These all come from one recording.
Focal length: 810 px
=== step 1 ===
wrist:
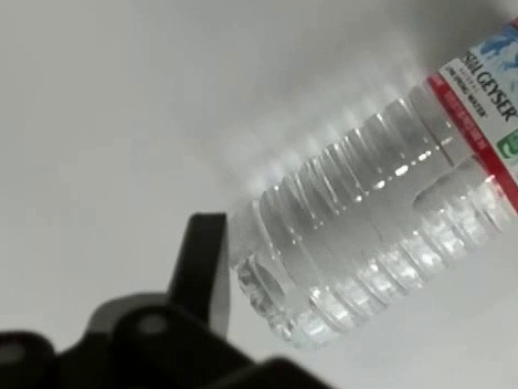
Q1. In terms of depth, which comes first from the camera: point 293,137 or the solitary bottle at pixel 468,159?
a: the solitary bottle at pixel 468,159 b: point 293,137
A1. a

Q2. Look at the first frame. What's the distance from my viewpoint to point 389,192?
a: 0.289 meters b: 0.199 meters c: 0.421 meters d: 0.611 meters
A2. a

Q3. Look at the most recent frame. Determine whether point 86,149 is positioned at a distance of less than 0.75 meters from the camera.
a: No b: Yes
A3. b

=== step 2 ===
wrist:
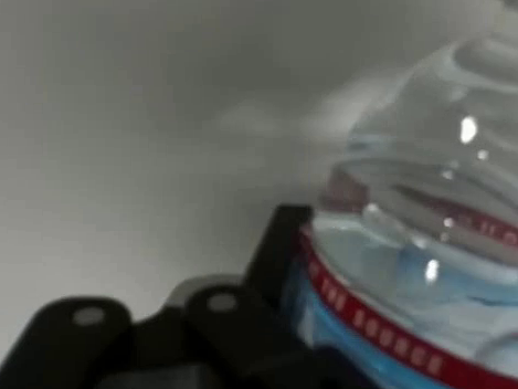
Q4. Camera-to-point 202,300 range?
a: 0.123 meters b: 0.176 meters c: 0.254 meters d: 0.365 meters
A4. a

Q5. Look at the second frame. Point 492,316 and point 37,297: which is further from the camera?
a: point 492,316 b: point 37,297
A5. b

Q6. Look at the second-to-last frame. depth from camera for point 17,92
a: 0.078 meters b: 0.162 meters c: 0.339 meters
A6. c

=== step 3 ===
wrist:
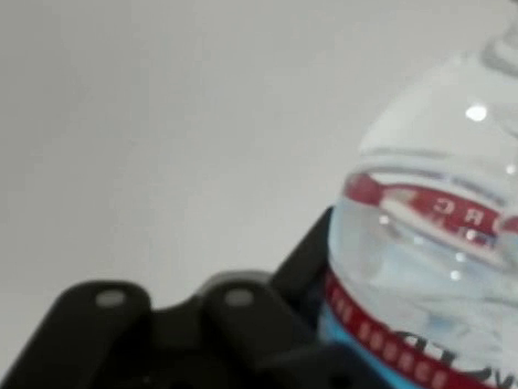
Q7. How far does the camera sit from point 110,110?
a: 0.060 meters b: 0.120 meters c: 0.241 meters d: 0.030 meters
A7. c

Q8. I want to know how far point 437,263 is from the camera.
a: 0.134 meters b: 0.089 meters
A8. a

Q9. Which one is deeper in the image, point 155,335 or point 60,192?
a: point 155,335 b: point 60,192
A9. b

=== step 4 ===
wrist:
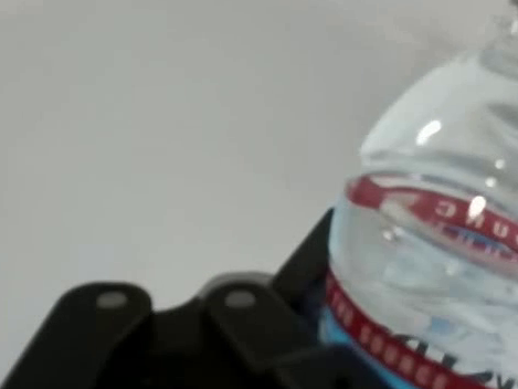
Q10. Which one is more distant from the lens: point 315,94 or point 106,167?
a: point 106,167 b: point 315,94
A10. b

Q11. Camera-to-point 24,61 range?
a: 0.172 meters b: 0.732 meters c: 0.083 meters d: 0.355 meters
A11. d

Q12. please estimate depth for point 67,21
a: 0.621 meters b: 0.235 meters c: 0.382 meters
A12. c

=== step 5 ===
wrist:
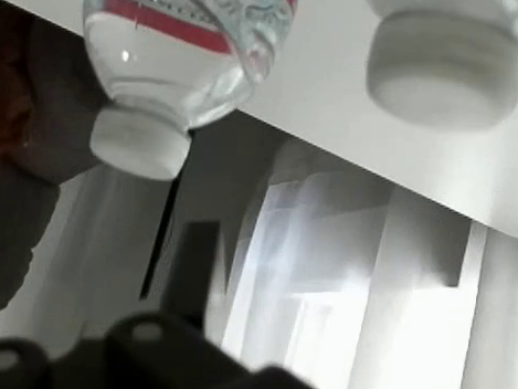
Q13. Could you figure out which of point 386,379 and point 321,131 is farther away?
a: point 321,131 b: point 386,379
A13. b

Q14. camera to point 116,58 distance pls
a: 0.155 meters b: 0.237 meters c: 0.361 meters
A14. b

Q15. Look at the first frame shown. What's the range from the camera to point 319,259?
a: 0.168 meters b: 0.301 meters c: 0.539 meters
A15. b

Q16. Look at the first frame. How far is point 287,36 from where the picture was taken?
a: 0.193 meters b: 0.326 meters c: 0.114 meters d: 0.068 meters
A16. b

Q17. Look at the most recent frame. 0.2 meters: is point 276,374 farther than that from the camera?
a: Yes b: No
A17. b

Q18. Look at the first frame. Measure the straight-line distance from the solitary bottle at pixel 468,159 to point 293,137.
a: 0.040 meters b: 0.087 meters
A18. b

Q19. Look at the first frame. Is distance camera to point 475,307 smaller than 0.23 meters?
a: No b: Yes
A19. a

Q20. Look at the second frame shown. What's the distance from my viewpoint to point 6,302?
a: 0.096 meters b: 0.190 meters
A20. b

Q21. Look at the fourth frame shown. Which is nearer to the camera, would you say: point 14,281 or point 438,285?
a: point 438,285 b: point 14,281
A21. a

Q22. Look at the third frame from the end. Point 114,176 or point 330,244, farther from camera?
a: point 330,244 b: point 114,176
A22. b

